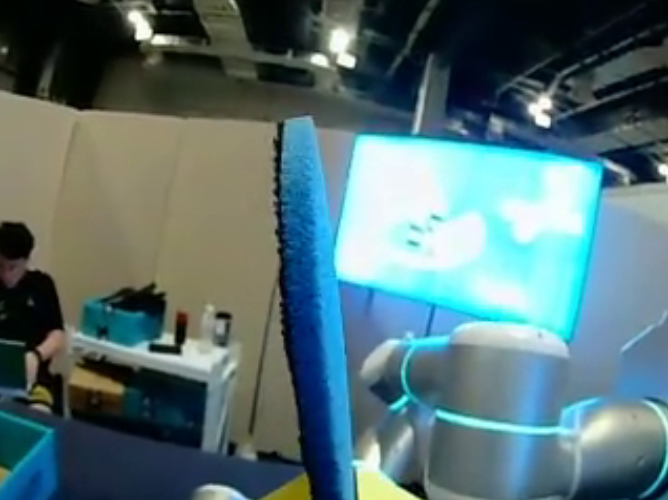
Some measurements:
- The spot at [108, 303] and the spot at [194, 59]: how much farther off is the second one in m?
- About 4.14 m
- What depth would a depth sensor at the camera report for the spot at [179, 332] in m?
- About 2.03 m
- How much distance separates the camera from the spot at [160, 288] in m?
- About 2.46 m
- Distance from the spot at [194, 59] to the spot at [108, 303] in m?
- About 5.28 m
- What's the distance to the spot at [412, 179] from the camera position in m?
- About 1.78 m
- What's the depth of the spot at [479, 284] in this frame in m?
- About 1.62 m
